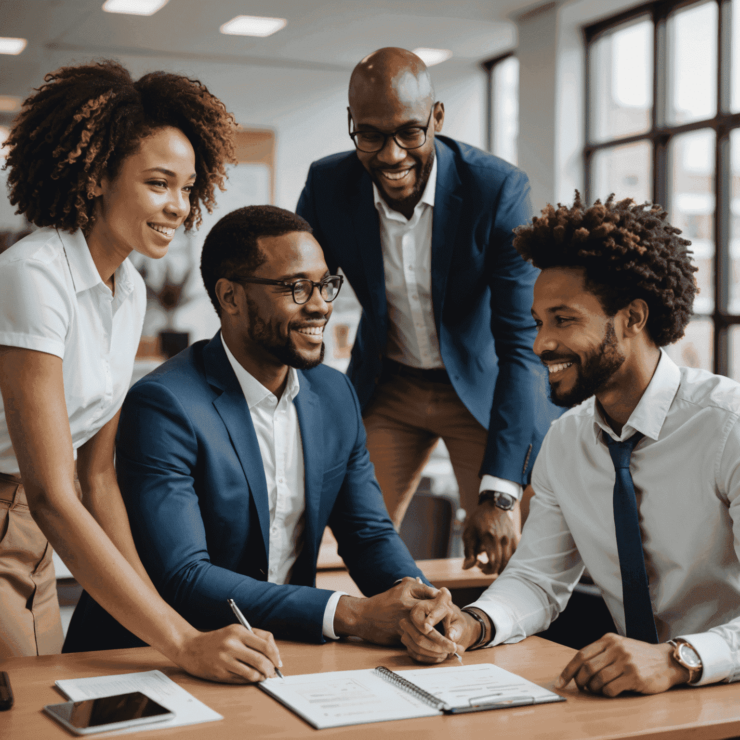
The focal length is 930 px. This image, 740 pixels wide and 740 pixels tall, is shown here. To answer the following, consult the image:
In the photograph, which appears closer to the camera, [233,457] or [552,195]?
[233,457]

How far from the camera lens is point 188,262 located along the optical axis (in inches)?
298

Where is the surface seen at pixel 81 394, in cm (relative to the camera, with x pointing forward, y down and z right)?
(175, 5, -55)

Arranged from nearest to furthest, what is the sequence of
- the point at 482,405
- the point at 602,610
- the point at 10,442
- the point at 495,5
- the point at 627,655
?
the point at 627,655, the point at 10,442, the point at 602,610, the point at 482,405, the point at 495,5

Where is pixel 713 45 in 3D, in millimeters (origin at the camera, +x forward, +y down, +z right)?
(5387, -1890, 1999)

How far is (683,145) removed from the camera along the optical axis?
5.71 m

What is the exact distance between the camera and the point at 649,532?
1.81m

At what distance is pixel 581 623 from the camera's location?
209 centimetres

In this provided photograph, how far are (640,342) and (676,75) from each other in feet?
14.6

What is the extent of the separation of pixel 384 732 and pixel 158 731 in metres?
0.29

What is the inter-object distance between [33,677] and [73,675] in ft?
0.19

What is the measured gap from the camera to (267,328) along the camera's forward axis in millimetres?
2072

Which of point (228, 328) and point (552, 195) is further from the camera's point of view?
point (552, 195)

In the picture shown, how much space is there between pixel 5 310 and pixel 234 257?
25.6 inches

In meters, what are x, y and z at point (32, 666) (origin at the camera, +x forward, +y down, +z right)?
(1.48, 0.47, -0.54)

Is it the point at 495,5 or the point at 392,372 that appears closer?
the point at 392,372

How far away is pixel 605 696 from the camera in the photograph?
1385mm

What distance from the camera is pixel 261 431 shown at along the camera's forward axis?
205 cm

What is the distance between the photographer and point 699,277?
17.4ft

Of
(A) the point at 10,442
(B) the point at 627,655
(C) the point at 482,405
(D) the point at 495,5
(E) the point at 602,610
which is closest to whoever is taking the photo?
(B) the point at 627,655

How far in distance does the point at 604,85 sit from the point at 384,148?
4.60m

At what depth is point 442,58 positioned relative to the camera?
7531mm

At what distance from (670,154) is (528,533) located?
4468 millimetres
